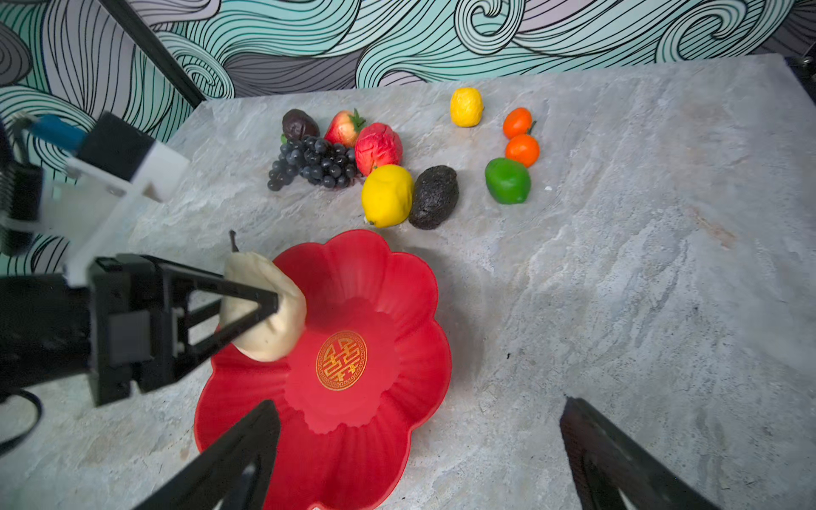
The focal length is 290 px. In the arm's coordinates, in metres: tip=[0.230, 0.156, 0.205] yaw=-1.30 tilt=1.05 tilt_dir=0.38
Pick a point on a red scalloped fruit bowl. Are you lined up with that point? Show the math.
Red scalloped fruit bowl: pixel (361, 381)
Spot straight below the gripper: (458, 436)
Error right in the picture ≈ -0.097 m
Error up in the picture ≈ 0.048 m
Picture right, in the arm's axes = (cos(yaw), sin(yaw)) = (cos(-1.30), sin(-1.30)) = (0.267, -0.964)
Picture up, in the arm's axes = (-sin(yaw), cos(yaw)) = (0.964, 0.267)
Move = error right × picture right + error up × picture up = -0.097 × (0.267, -0.964) + 0.048 × (0.964, 0.267) = (0.020, 0.106) m
Target = tip + move = (0.230, 0.156) + (0.020, 0.106) = (0.250, 0.262) m
Distance to move = √(0.020² + 0.106²) = 0.108 m
Lined up (within 0.02 m)? 0.108 ≥ 0.02, so no
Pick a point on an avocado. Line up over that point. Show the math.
Avocado: pixel (434, 186)
Spot straight below the gripper: (458, 436)
Error right in the picture ≈ -0.005 m
Error up in the picture ≈ 0.240 m
Picture right, in the arm's axes = (cos(yaw), sin(yaw)) = (cos(-1.30), sin(-1.30)) = (0.267, -0.964)
Picture up, in the arm's axes = (-sin(yaw), cos(yaw)) = (0.964, 0.267)
Move = error right × picture right + error up × picture up = -0.005 × (0.267, -0.964) + 0.240 × (0.964, 0.267) = (0.230, 0.069) m
Target = tip + move = (0.230, 0.156) + (0.230, 0.069) = (0.460, 0.225) m
Distance to move = √(0.230² + 0.069²) = 0.240 m
Lined up to begin with (within 0.02 m)? 0.240 ≥ 0.02, so no
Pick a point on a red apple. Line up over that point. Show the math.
Red apple: pixel (378, 149)
Spot straight below the gripper: (458, 436)
Error right in the picture ≈ -0.080 m
Error up in the picture ≈ 0.317 m
Picture right, in the arm's axes = (cos(yaw), sin(yaw)) = (cos(-1.30), sin(-1.30)) = (0.267, -0.964)
Picture up, in the arm's axes = (-sin(yaw), cos(yaw)) = (0.964, 0.267)
Move = error right × picture right + error up × picture up = -0.080 × (0.267, -0.964) + 0.317 × (0.964, 0.267) = (0.284, 0.162) m
Target = tip + move = (0.230, 0.156) + (0.284, 0.162) = (0.514, 0.318) m
Distance to move = √(0.284² + 0.162²) = 0.327 m
Lined up to begin with (within 0.02 m)? 0.327 ≥ 0.02, so no
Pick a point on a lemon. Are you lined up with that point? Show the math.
Lemon: pixel (389, 183)
Spot straight below the gripper: (458, 436)
Error right in the picture ≈ -0.061 m
Error up in the picture ≈ 0.254 m
Picture right, in the arm's axes = (cos(yaw), sin(yaw)) = (cos(-1.30), sin(-1.30)) = (0.267, -0.964)
Picture up, in the arm's axes = (-sin(yaw), cos(yaw)) = (0.964, 0.267)
Move = error right × picture right + error up × picture up = -0.061 × (0.267, -0.964) + 0.254 × (0.964, 0.267) = (0.229, 0.127) m
Target = tip + move = (0.230, 0.156) + (0.229, 0.127) = (0.459, 0.283) m
Distance to move = √(0.229² + 0.127²) = 0.262 m
Lined up (within 0.02 m)? 0.262 ≥ 0.02, so no
